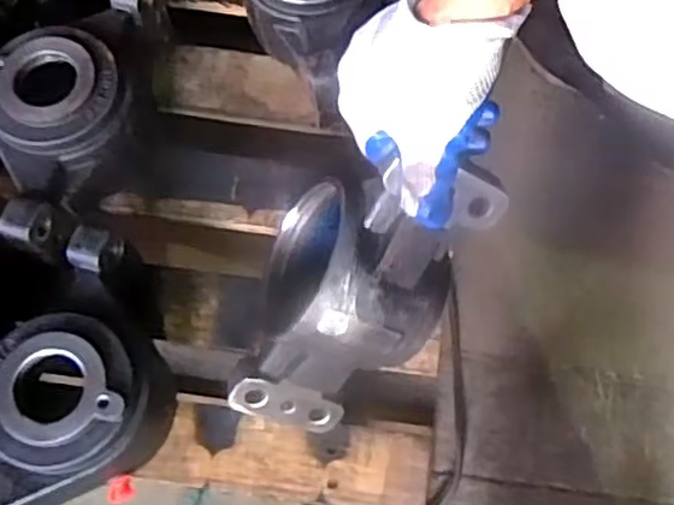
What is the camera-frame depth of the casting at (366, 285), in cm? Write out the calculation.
Edges: (463, 169), (314, 434)
Actual size parallel to the image plane ≈ 20.1 cm
Size in the image = √((463 − 314)² + (434 − 169)²) = 304 px
Focal length ≈ 770 px
Depth = focal length × actual size ÷ size in the image = 770 × 20.1 ÷ 304 = 50.9 cm
